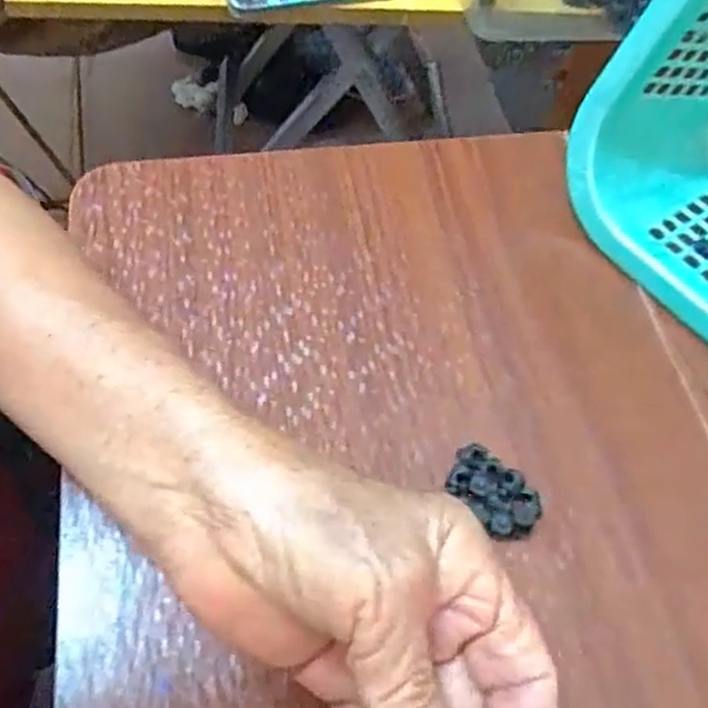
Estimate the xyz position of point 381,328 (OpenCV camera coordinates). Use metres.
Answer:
(0.011, -0.014, 0.360)

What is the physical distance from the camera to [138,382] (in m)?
0.228

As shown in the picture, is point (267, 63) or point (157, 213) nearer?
point (157, 213)

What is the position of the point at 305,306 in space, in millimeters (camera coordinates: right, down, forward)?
(-26, -25, 362)

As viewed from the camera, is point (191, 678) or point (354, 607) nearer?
point (354, 607)

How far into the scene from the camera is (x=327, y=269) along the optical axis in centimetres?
37.2

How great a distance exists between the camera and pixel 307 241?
0.377 metres

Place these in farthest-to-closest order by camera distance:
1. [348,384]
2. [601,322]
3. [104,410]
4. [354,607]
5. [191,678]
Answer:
[601,322], [348,384], [191,678], [104,410], [354,607]

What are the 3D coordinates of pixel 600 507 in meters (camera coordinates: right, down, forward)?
(0.103, 0.064, 0.338)

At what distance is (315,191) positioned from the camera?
0.394m

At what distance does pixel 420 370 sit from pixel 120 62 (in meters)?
1.022

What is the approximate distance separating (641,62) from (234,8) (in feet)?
0.935

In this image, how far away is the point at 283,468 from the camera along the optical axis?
204 millimetres

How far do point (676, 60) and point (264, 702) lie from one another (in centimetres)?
34.5

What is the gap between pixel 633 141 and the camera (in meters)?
0.395

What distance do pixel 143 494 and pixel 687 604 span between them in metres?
0.230

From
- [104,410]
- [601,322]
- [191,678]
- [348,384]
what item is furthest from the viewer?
[601,322]

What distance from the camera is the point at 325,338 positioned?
13.89 inches

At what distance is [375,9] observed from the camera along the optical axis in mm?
529

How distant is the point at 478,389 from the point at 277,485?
17.4 centimetres

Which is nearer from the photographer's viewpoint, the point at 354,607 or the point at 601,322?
the point at 354,607

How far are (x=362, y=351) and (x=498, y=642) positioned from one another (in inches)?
6.31

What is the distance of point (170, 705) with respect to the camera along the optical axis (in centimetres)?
28.0
